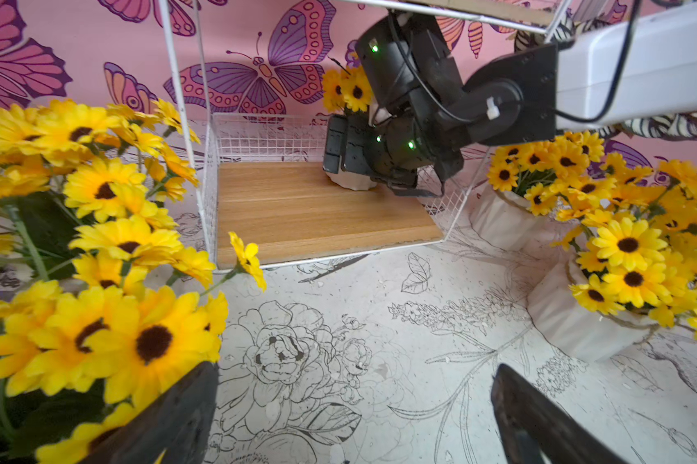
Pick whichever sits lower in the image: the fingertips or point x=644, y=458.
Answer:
Point x=644, y=458.
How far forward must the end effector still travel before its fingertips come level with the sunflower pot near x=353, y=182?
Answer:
~32.4cm.
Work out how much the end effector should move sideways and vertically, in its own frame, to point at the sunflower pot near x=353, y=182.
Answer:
0.3cm to the left, 4.6cm down.
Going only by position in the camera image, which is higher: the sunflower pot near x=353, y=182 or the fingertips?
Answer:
The sunflower pot near x=353, y=182.
